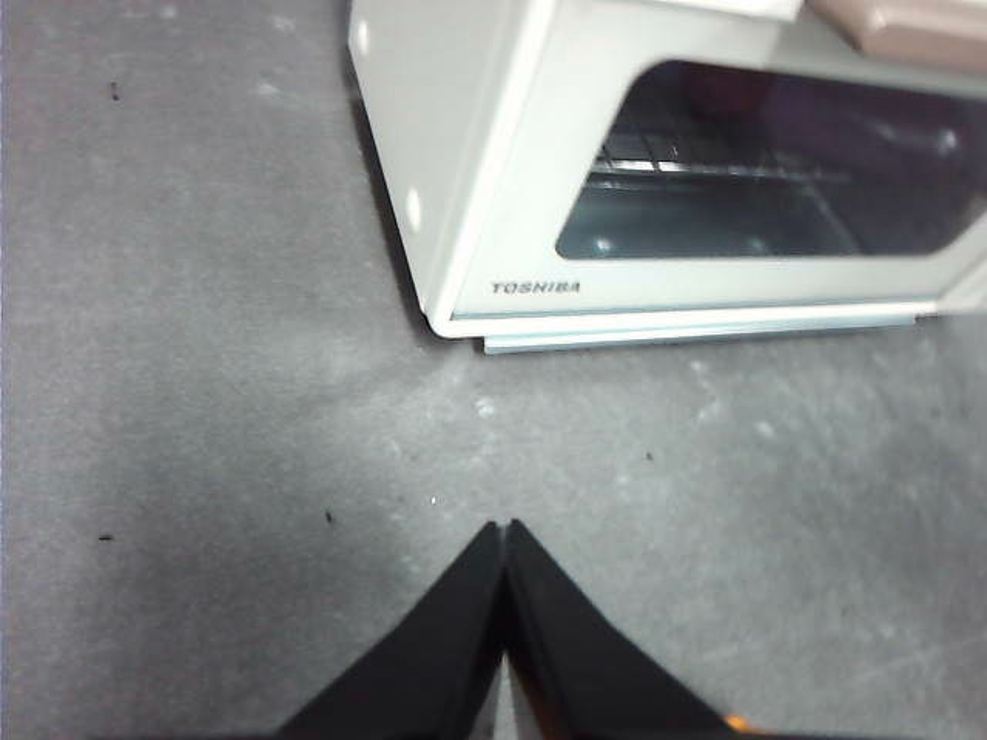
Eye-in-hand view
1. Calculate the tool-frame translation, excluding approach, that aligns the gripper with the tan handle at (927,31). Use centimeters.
Aligning the claw with the tan handle at (927,31) in the tool frame takes 11.5 cm right and 9.1 cm up.
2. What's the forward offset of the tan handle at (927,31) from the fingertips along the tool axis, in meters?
The forward distance from the fingertips along the gripper's pointing direction to the tan handle at (927,31) is 0.108 m.
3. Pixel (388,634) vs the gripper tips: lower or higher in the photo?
Pixel (388,634) is lower in the photo.
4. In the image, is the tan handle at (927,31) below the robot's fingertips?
No.
